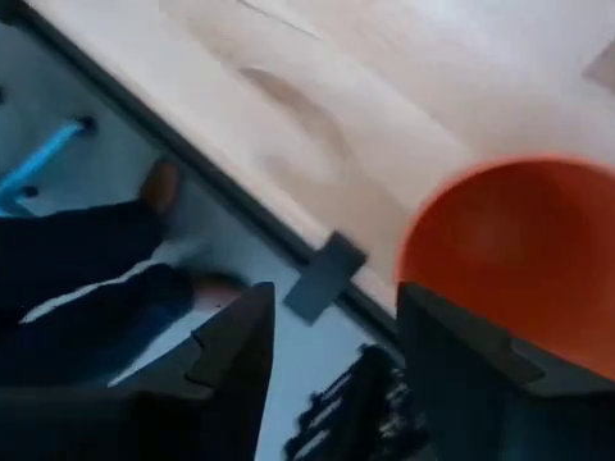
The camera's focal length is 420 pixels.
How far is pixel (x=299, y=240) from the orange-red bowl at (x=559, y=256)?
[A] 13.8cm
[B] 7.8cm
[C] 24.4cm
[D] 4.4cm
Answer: [A]
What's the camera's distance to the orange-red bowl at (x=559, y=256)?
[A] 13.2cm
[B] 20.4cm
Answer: [B]
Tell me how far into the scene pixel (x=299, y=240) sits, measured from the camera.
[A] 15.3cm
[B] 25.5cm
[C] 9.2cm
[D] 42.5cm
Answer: [B]
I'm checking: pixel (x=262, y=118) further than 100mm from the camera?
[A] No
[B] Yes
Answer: [B]
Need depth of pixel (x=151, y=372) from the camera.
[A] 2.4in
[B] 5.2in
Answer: [A]
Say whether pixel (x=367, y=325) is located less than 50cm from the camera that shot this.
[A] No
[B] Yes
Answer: [B]
